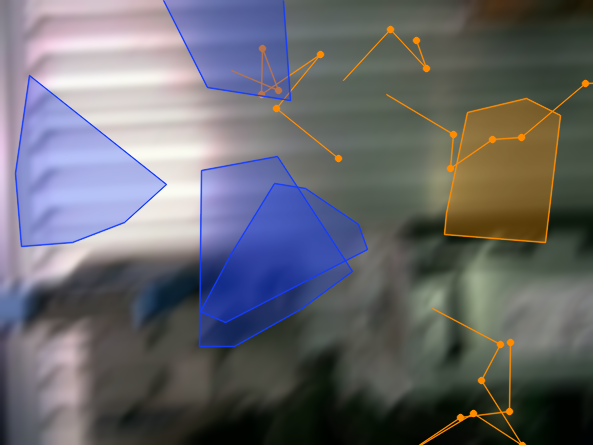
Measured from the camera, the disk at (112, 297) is 0.216 m away.
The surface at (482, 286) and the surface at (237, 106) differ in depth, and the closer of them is the surface at (482, 286).
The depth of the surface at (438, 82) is 0.380 m.
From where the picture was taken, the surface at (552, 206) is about 0.380 m away.
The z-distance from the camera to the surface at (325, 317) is 0.373 m.
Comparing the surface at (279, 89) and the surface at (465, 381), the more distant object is the surface at (279, 89).
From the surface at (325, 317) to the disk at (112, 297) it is 0.215 m.
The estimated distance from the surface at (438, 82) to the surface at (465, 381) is 0.297 m.
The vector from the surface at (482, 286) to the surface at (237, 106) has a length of 0.283 m.
